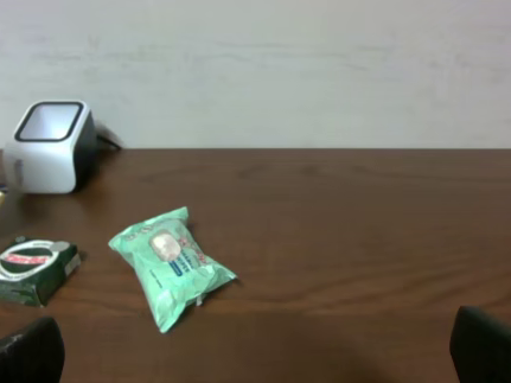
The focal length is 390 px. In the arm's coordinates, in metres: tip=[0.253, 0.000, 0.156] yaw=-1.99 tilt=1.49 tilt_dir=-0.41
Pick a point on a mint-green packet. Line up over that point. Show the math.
Mint-green packet: pixel (178, 273)
Where the gripper would land: below the image
Error right in the image ≈ -0.059 m
Error up in the image ≈ 0.182 m
Image right, in the arm's axes = (cos(yaw), sin(yaw)) = (cos(-1.99), sin(-1.99)) = (-0.407, -0.913)
Image up, in the arm's axes = (-sin(yaw), cos(yaw)) = (0.913, -0.407)
Move = error right · image right + error up · image up = -0.059 · (-0.407, -0.913) + 0.182 · (0.913, -0.407) = (0.190, -0.020) m
New position = tip + move = (0.253, 0.000) + (0.190, -0.020) = (0.443, -0.020) m
Length of the move = √(0.190² + (-0.020)²) = 0.191 m
Lined up already (within 0.02 m)? 0.191 ≥ 0.02, so no
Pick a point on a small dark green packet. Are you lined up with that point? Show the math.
Small dark green packet: pixel (29, 272)
Where the gripper would land: below the image
Error right in the image ≈ -0.187 m
Error up in the image ≈ 0.187 m
Image right, in the arm's axes = (cos(yaw), sin(yaw)) = (cos(-1.99), sin(-1.99)) = (-0.407, -0.913)
Image up, in the arm's axes = (-sin(yaw), cos(yaw)) = (0.913, -0.407)
Move = error right · image right + error up · image up = -0.187 · (-0.407, -0.913) + 0.187 · (0.913, -0.407) = (0.247, 0.095) m
New position = tip + move = (0.253, 0.000) + (0.247, 0.095) = (0.500, 0.095) m
Length of the move = √(0.247² + 0.095²) = 0.265 m
Lined up (within 0.02 m)? 0.265 ≥ 0.02, so no
